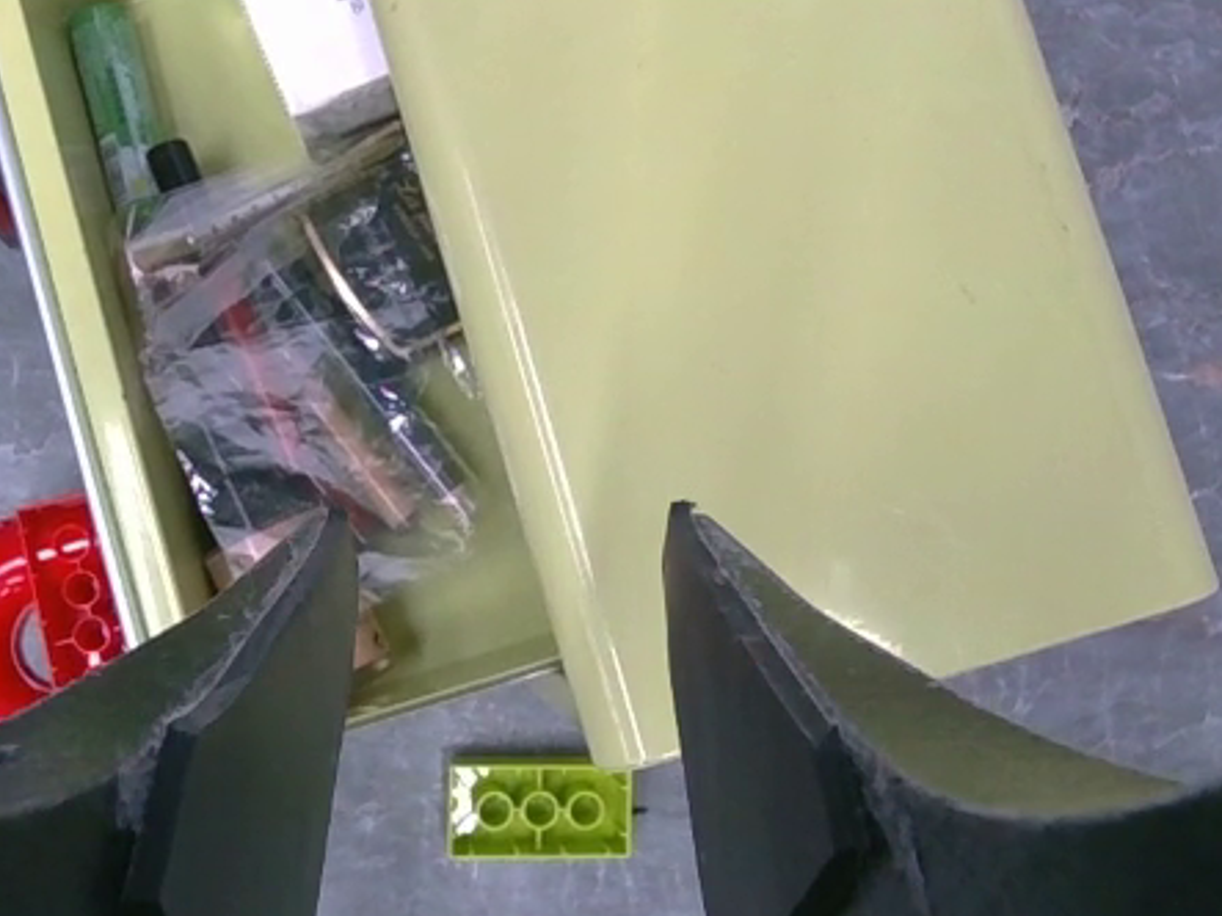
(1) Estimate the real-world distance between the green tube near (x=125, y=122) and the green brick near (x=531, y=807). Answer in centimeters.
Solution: 26.9 cm
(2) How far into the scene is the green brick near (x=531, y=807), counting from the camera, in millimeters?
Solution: 427 mm
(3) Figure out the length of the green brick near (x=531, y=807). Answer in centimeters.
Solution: 6.5 cm
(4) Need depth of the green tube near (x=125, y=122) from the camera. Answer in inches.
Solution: 14.0 in
